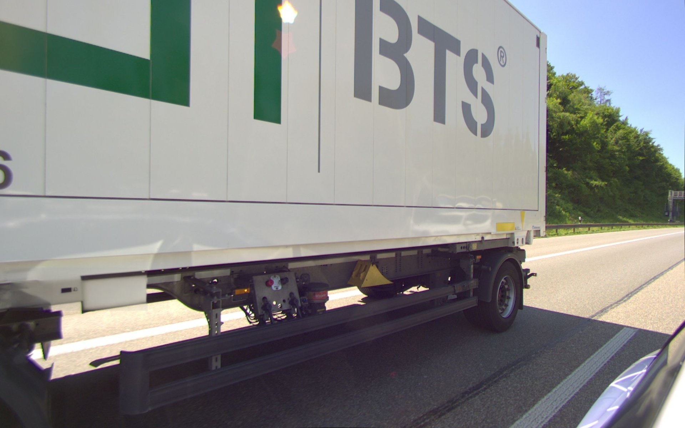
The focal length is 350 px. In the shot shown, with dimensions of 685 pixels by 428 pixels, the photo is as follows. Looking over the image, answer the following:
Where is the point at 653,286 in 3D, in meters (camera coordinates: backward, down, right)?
(-7.29, 1.52, 6.50)

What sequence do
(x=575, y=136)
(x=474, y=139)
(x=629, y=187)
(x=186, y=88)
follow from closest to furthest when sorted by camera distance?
1. (x=186, y=88)
2. (x=474, y=139)
3. (x=575, y=136)
4. (x=629, y=187)

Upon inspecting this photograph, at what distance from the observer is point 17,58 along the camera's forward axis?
146 centimetres

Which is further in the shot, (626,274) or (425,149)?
(626,274)

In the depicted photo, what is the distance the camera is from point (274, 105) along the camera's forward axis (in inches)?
88.5

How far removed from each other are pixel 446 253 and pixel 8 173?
419 cm

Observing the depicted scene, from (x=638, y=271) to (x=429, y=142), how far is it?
941 cm

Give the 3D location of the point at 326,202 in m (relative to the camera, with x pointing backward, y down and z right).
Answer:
(-2.52, -0.05, -0.08)

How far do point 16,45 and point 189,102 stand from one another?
69 cm

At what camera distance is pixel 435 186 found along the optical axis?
3396 millimetres

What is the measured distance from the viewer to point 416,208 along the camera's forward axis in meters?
3.20

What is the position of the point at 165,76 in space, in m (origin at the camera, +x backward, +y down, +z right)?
(-1.81, -0.65, -0.88)

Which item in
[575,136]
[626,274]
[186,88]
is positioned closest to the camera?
[186,88]

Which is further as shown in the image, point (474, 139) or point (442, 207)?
point (474, 139)

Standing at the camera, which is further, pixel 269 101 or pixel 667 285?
pixel 667 285

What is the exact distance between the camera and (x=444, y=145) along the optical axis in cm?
350

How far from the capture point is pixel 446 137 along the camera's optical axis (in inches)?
139

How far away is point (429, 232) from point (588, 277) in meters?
7.03

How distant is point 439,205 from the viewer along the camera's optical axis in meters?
3.41

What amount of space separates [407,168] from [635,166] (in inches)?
3951

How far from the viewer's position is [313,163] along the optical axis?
2.48 meters

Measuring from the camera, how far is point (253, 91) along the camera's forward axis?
214cm

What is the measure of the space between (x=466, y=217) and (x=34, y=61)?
353 centimetres
